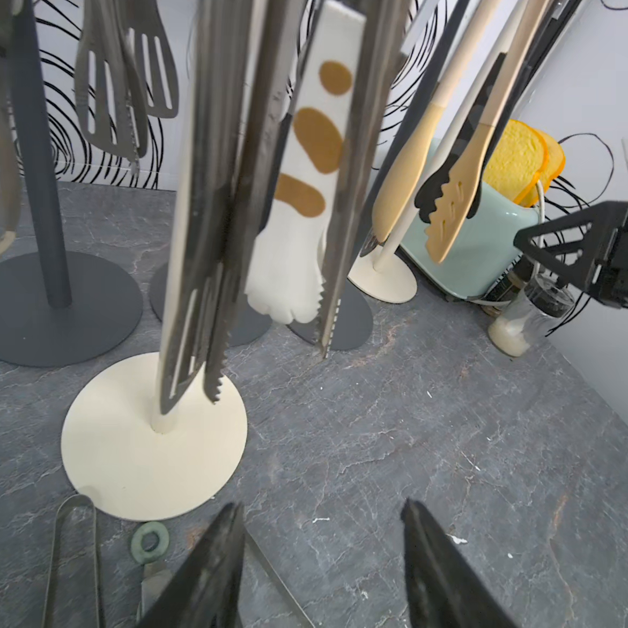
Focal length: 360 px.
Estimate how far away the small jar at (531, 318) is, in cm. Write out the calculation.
Physical span ≈ 6.5 cm
Opposite edges: (512, 301), (546, 332)
Span in pixels = √((546 − 512)² + (332 − 301)²) = 46 px
Depth = focal length × physical span ÷ span in pixels = 360 × 6.5 ÷ 46 = 50.9 cm
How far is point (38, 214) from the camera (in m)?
0.273
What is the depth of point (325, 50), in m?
0.113
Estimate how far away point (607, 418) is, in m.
0.546
